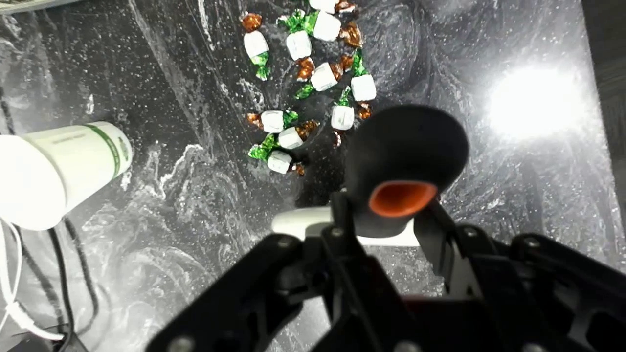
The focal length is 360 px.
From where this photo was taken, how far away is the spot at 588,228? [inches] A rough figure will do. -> 13
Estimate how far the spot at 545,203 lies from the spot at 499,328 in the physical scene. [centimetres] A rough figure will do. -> 32
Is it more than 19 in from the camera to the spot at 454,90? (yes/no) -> no
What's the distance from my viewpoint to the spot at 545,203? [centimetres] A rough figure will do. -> 34
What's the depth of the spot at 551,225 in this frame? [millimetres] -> 344
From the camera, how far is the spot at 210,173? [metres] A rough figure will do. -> 0.40
